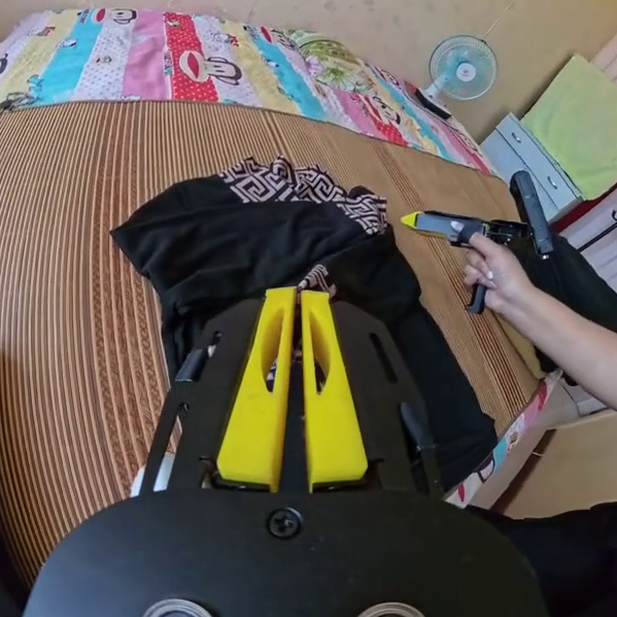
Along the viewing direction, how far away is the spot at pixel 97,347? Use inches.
11.4 inches
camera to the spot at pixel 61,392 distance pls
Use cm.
24.6 centimeters
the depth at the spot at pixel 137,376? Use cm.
30.1 centimeters
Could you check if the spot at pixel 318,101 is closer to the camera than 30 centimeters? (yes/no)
No
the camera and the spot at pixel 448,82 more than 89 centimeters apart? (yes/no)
Yes
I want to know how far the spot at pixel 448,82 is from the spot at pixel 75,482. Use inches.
80.1 inches
